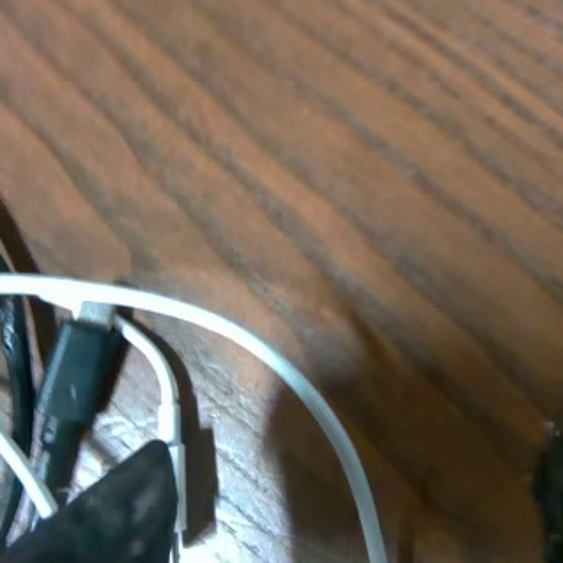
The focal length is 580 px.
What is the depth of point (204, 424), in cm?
12.2
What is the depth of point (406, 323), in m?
0.120
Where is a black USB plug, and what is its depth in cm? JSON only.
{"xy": [89, 342], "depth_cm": 12.1}
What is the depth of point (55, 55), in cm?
13.5
